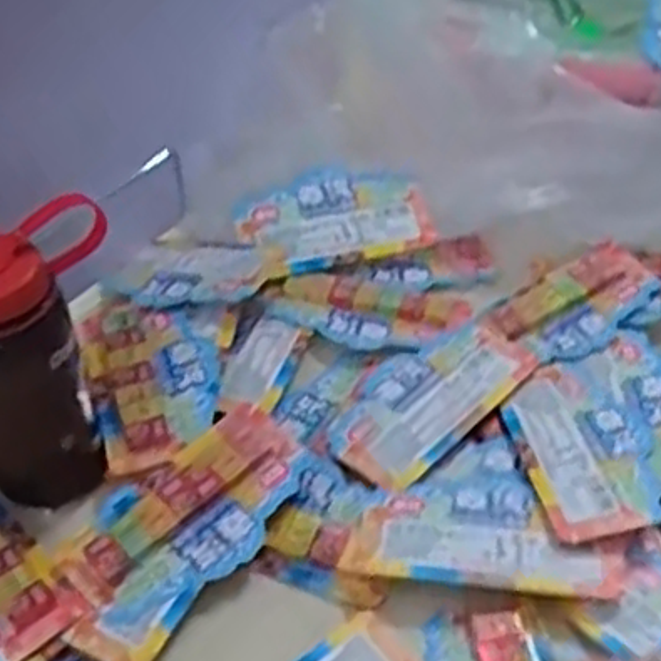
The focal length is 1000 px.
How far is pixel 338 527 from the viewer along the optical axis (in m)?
0.570

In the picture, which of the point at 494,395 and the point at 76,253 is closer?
the point at 76,253

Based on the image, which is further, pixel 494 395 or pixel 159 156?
pixel 159 156

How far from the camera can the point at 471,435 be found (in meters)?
0.616

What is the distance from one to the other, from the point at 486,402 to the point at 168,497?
206 millimetres

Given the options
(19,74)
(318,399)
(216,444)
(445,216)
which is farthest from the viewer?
(445,216)

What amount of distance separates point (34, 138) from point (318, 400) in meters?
0.239

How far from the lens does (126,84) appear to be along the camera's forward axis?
626 mm

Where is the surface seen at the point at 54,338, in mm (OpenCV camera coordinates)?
(-144, 4, 528)

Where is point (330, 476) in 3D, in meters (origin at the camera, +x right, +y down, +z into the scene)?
(0.000, 0.087, 0.598)

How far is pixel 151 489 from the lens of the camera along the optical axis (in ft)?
1.893

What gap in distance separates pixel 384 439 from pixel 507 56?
30.1 cm

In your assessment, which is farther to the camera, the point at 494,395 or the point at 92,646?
the point at 494,395

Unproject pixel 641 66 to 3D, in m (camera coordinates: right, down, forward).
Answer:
(0.224, -0.190, 0.715)

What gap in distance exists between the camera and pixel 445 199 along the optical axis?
2.447 ft

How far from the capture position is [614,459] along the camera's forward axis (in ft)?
1.912

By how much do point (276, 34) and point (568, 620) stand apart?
1.454 ft

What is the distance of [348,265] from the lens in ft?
2.405

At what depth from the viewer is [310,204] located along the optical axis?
0.744 meters

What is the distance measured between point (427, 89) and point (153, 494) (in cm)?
36.9

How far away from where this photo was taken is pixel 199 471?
57.9cm

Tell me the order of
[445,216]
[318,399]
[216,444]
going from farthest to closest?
[445,216]
[318,399]
[216,444]

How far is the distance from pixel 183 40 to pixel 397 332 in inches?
9.29
